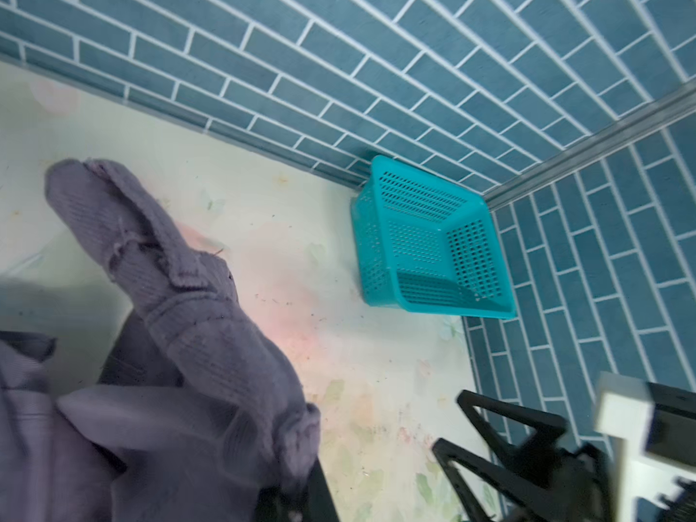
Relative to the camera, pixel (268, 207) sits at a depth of 53.8 cm.
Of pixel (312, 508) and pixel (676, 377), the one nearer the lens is pixel (312, 508).
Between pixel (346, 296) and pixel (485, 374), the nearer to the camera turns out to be pixel (346, 296).
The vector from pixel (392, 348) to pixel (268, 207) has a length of 33.3 cm.
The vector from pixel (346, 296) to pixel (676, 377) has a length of 50.6 cm.
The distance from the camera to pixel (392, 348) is 63.1 cm.
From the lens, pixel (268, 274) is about 49.8 cm away.
